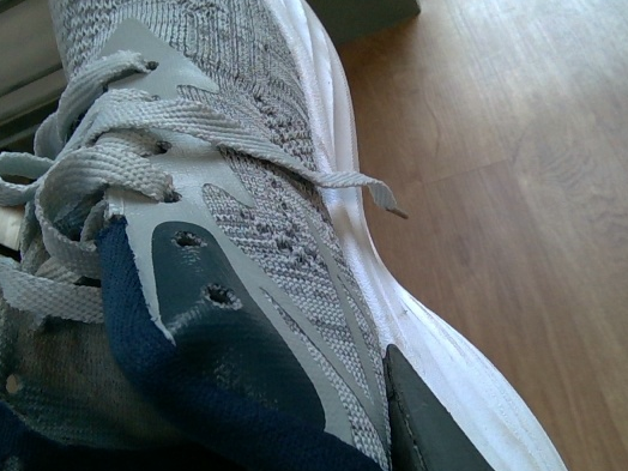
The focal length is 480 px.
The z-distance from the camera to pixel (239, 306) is 69 millimeters.
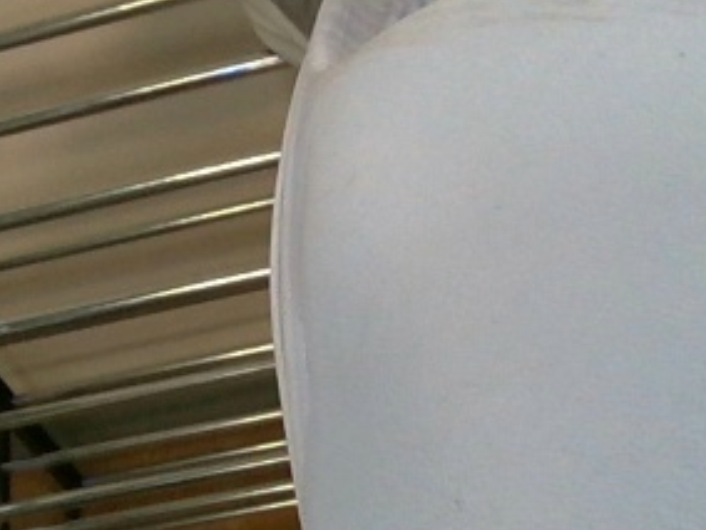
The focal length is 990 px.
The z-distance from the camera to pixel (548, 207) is 82 millimeters.
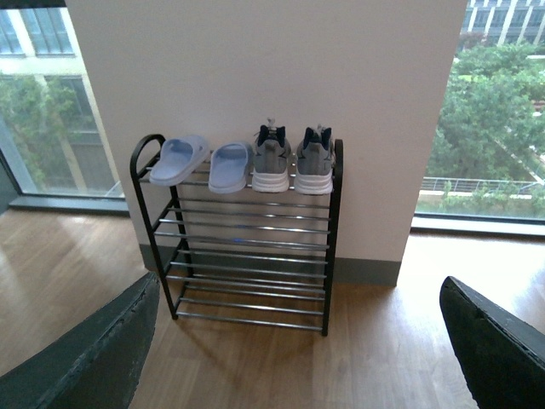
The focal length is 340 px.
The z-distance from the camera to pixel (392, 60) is 726 millimeters.
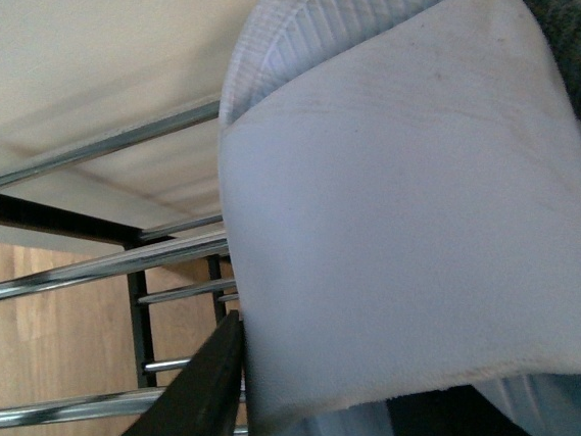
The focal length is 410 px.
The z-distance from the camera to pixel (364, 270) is 75 millimeters.
